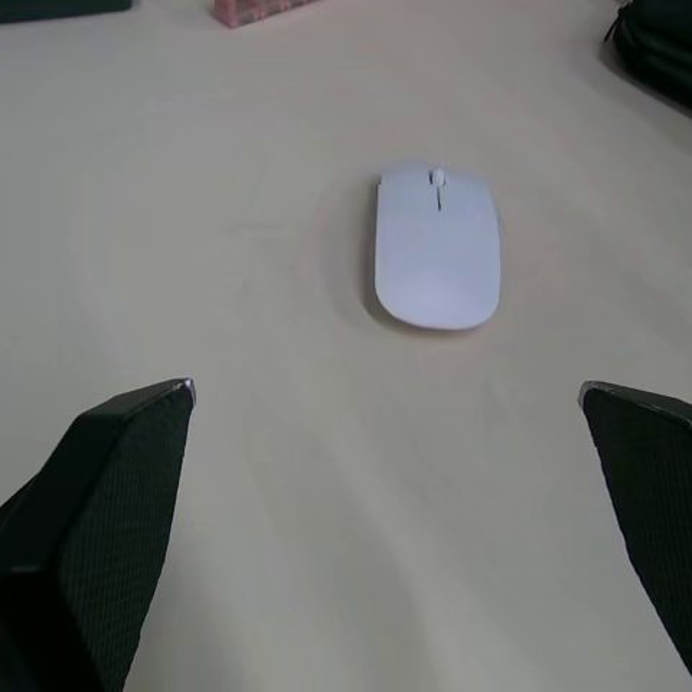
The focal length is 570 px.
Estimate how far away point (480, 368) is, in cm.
23.1
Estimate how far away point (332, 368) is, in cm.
22.5
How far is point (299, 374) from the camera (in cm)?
22.1
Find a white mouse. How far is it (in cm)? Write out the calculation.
Location: (438, 241)
Endpoints: (376, 247), (499, 247)
Size in the image = 499 - 376 = 123 px
Physical size ≈ 5.7 cm
Distance = focal length · physical size / size in the image = 570 · 5.7 / 123 = 26.4 cm
